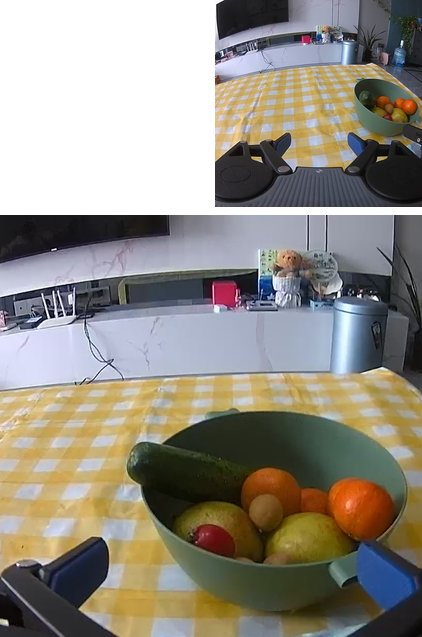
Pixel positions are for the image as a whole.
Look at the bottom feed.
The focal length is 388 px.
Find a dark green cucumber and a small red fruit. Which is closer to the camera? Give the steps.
Dark green cucumber: at (189, 471), depth ~ 27.2 cm
Small red fruit: at (214, 539), depth ~ 23.2 cm
Comparison: 23.2 < 27.2
Answer: small red fruit
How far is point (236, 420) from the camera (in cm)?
36.1
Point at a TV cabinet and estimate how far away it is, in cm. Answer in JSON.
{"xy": [137, 345], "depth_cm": 177.4}
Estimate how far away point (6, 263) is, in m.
1.701
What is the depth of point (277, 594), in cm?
22.3
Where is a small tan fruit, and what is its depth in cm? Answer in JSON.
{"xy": [266, 511], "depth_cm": 26.7}
